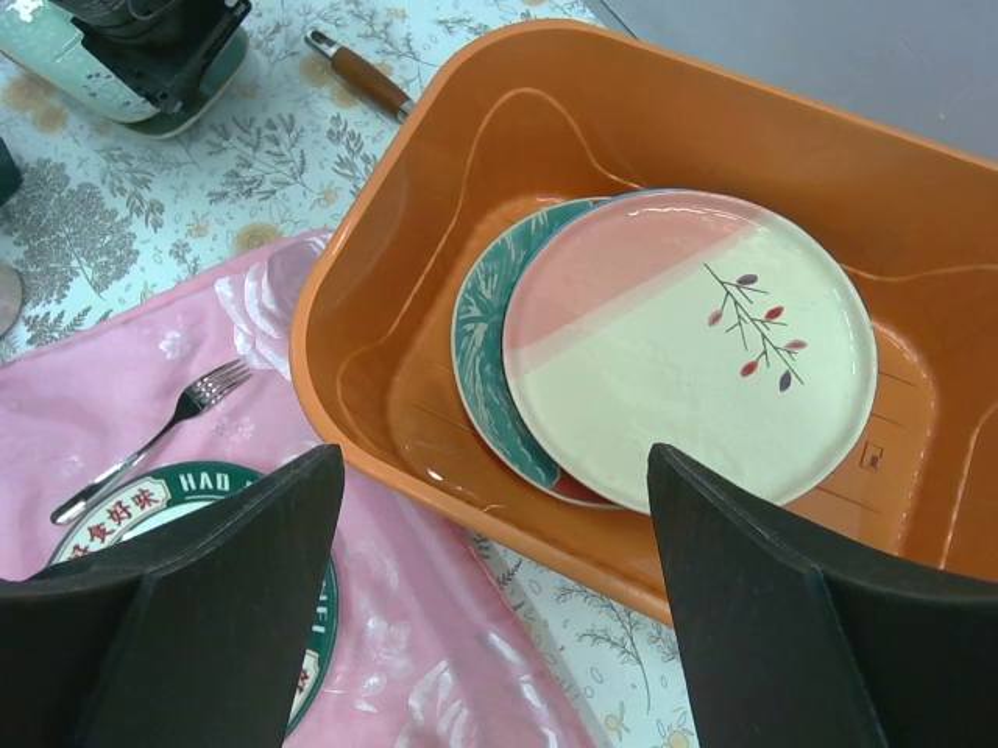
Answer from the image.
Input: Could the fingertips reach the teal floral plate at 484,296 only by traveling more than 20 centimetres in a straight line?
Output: Yes
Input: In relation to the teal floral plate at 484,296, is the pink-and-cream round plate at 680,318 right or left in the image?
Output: right
